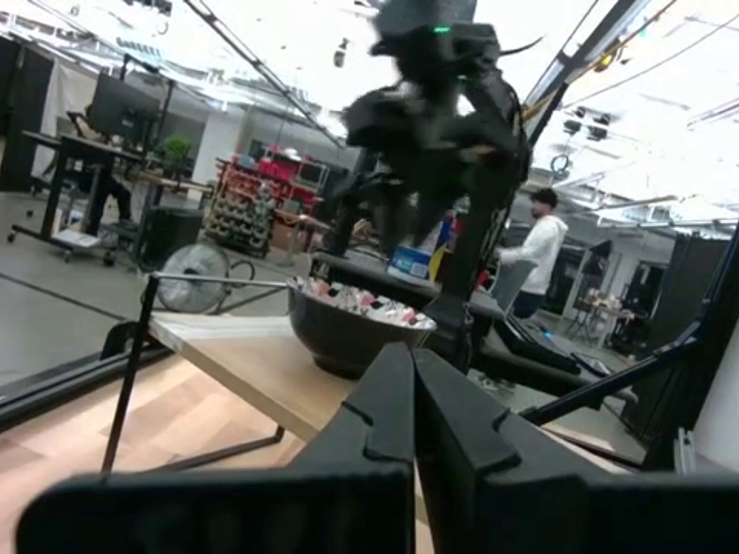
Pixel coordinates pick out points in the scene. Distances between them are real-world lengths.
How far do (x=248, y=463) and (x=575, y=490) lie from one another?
429mm

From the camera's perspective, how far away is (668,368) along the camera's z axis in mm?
547

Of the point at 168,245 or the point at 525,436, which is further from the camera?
the point at 168,245

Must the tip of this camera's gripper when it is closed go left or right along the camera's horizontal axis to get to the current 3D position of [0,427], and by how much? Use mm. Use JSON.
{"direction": "left", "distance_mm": 294}

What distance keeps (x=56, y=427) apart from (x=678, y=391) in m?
0.599

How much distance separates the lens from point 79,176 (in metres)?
2.227

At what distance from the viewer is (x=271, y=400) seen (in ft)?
0.967

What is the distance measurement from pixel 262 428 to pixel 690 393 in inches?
17.62

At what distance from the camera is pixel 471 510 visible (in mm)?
64

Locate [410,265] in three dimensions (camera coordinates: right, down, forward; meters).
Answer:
(0.066, -0.019, 0.810)

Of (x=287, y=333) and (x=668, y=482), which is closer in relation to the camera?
(x=668, y=482)

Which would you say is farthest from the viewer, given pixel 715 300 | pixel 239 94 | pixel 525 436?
pixel 239 94

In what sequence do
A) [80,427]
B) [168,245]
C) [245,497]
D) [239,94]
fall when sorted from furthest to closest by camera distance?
1. [239,94]
2. [168,245]
3. [80,427]
4. [245,497]

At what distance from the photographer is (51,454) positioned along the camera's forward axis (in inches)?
14.65

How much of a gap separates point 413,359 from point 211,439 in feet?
1.312

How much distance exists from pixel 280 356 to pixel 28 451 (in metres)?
0.202

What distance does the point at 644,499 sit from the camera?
3.5 centimetres

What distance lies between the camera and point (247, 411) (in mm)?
512

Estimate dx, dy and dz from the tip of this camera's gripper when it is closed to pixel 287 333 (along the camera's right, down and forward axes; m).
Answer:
(-0.080, 0.028, 0.315)

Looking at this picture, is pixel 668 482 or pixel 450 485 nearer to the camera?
pixel 668 482

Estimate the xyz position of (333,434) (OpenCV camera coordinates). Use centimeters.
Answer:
(-0.5, 2.1, 6.7)

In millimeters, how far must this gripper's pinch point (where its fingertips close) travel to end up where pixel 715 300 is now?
544

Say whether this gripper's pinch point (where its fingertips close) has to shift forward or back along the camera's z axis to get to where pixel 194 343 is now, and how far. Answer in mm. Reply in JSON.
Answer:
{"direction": "forward", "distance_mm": 225}

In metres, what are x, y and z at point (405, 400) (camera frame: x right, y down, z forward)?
(0.006, 0.019, 0.077)

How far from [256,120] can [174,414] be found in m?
2.782

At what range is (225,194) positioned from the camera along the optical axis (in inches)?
98.45

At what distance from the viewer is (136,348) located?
1.119ft
